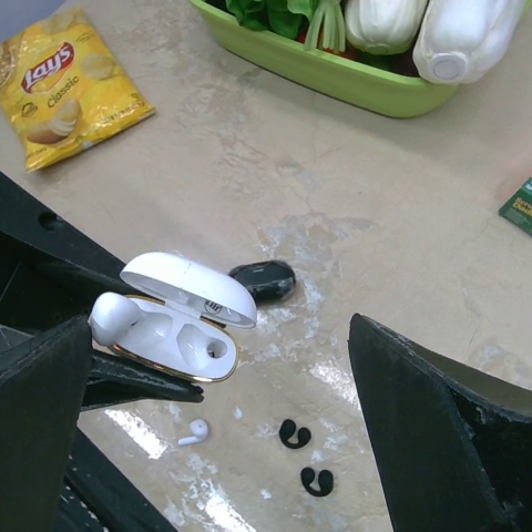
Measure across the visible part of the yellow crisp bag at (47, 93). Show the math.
Actual size ≈ 16.5 cm
Opposite edges: (4, 115), (115, 59)
Apparent size = √((115 - 4)² + (115 - 59)²) = 124 px
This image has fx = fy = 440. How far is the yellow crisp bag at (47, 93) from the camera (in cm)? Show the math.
Depth = focal length × actual size / apparent size = 440 × 16.5 / 124 = 58.5 cm
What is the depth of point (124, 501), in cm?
38.4
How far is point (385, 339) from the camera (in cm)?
11.7
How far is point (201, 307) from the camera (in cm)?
16.2
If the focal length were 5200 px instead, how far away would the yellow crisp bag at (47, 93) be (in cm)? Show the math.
Depth = focal length × actual size / apparent size = 5200 × 16.5 / 124 = 691.9 cm
